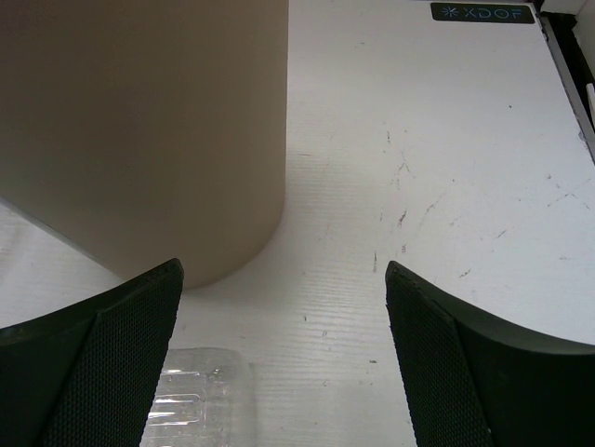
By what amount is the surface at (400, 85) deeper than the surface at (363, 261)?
The surface at (400, 85) is 3.3 inches farther back.
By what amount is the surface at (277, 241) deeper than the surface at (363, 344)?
The surface at (277, 241) is 1.4 inches farther back.
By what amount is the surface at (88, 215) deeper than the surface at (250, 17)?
The surface at (88, 215) is 1.2 inches farther back.
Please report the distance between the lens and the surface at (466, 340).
Roughly 3.0 inches from the viewpoint.
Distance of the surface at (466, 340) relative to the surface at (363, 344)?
The distance is about 6.6 inches.
